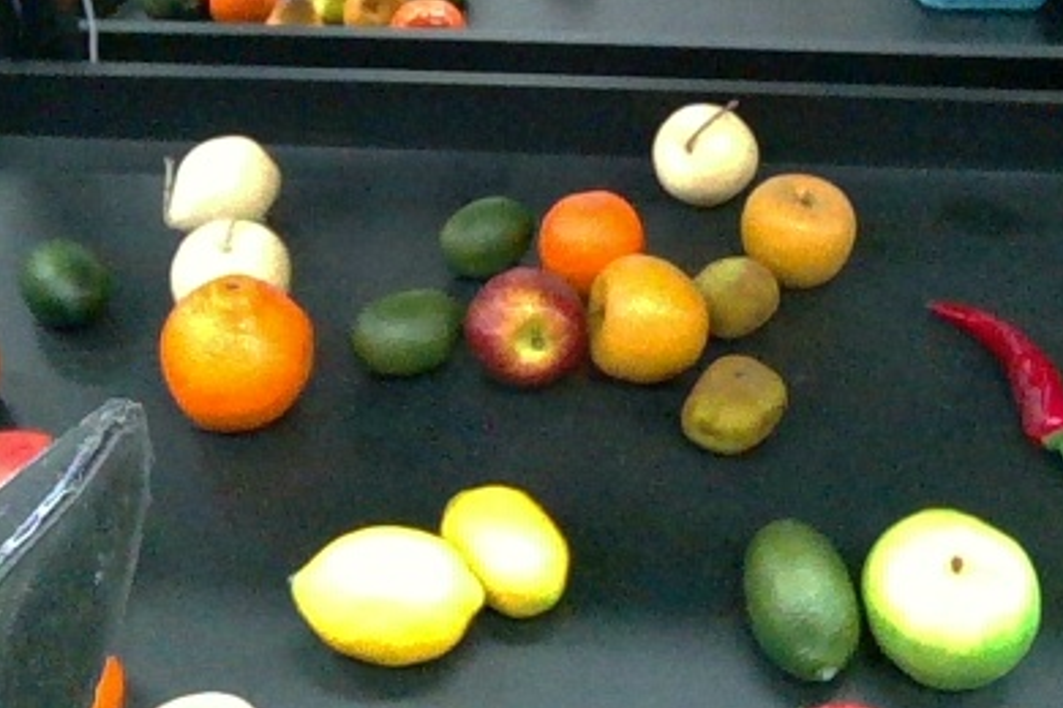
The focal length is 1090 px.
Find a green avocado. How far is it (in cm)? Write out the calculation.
Pixel: (802, 600)
Edges: (781, 522), (821, 683)
Span in pixels = √((821 − 781)² + (683 − 522)²) = 166 px
Actual span ≈ 8.3 cm
Depth = focal length × actual span ÷ span in pixels = 1090 × 8.3 ÷ 166 = 54.5 cm
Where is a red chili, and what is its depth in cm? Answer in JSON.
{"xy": [1012, 368], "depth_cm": 72.7}
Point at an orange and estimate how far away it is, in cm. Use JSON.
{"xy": [238, 349], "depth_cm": 67.2}
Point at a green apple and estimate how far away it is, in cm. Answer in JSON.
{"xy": [955, 600], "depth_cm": 52.0}
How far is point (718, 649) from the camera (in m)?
0.569
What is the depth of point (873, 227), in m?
0.912
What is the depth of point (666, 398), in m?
0.739
